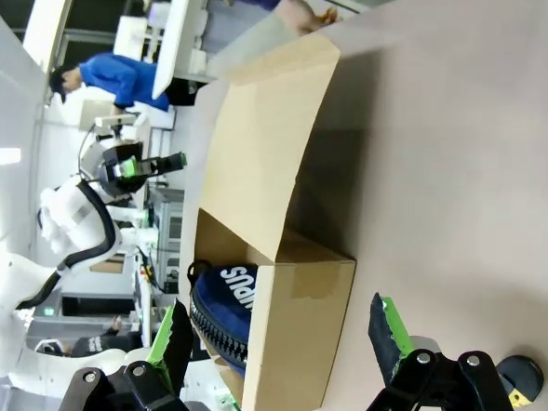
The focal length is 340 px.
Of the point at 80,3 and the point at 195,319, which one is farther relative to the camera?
the point at 80,3

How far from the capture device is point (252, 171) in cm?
32.8

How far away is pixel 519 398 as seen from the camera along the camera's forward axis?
0.141 m

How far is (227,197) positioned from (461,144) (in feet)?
0.814

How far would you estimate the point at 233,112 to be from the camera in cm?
41.3

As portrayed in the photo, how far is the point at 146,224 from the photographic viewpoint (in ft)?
7.886

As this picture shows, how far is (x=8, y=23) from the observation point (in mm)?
3918

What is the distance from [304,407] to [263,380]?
7.7cm

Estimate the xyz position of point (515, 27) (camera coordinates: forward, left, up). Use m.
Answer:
(0.162, -0.161, 0.119)

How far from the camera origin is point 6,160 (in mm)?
3275

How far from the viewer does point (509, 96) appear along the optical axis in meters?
0.174

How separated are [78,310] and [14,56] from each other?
13.202 ft

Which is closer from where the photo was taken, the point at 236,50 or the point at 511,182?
the point at 511,182

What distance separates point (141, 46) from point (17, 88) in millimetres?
1842

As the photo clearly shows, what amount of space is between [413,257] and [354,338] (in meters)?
0.107

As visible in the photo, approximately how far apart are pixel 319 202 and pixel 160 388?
29.1 centimetres

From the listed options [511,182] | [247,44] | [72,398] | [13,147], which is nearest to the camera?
[72,398]

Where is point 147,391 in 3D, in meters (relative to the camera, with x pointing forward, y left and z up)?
(0.094, 0.042, -0.061)

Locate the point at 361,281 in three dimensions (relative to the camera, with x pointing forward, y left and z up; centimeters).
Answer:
(29.8, -8.0, -6.9)

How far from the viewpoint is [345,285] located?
306mm

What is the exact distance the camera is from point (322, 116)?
1.206 ft

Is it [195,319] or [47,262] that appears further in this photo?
[47,262]

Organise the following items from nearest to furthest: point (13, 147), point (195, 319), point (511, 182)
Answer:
point (511, 182) → point (195, 319) → point (13, 147)
